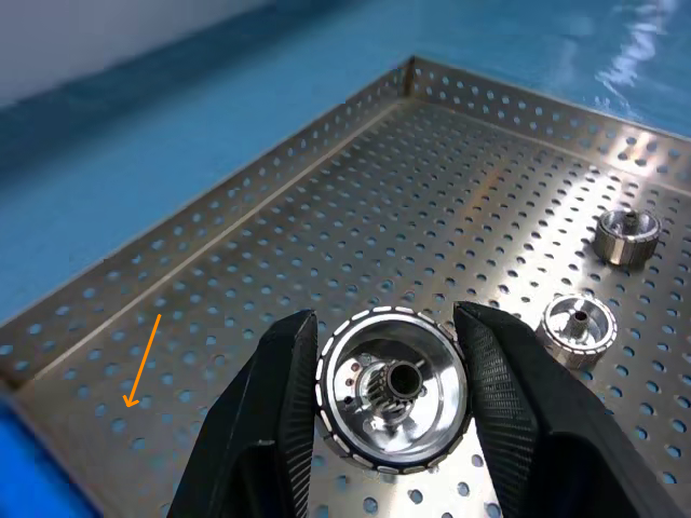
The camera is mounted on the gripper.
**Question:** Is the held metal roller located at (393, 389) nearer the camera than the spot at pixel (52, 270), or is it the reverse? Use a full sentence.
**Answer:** Between the held metal roller located at (393, 389) and the spot at pixel (52, 270), the one that comes first in depth is the held metal roller located at (393, 389).

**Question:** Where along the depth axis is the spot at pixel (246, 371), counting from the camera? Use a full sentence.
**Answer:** The estimated depth of the spot at pixel (246, 371) from the camera is 7.8 cm.

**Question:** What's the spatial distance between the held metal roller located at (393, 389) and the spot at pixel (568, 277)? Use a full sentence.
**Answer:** The Euclidean distance from the held metal roller located at (393, 389) to the spot at pixel (568, 277) measures 22.9 cm.

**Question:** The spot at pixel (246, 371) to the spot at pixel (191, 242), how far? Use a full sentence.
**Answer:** The segment joining the spot at pixel (246, 371) and the spot at pixel (191, 242) has a length of 22.3 cm.

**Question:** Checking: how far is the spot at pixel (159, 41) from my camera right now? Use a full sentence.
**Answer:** The distance from the camera to the spot at pixel (159, 41) comes out to 50.8 cm.

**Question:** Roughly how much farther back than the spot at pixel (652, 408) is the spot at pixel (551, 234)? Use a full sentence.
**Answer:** The camera's distance to the spot at pixel (551, 234) is greater than its distance to the spot at pixel (652, 408) by 8.0 cm.

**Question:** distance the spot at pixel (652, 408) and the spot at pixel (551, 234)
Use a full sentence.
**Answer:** The actual distance between the spot at pixel (652, 408) and the spot at pixel (551, 234) is close to 12.6 cm.

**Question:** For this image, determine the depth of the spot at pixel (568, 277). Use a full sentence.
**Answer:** The camera is separated from the spot at pixel (568, 277) by 27.6 cm.

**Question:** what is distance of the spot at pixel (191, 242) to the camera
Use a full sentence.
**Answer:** The estimated depth of the spot at pixel (191, 242) from the camera is 28.2 cm.

